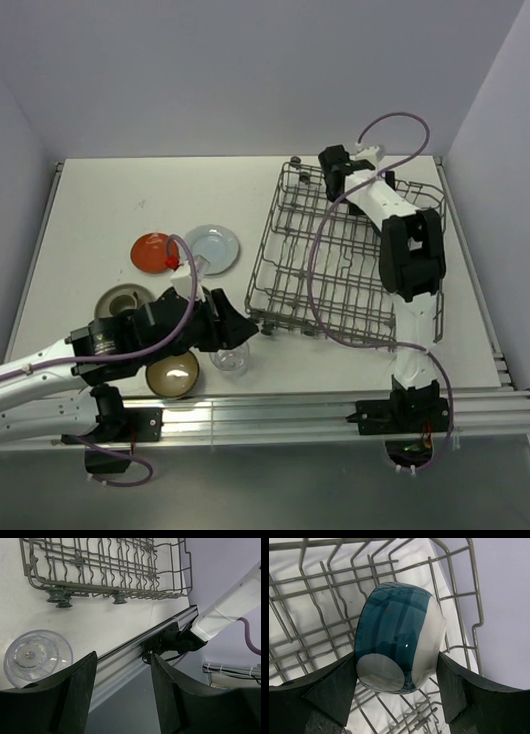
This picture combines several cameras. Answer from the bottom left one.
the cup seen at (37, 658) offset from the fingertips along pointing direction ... 7 centimeters
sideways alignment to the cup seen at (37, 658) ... 16 centimeters to the left
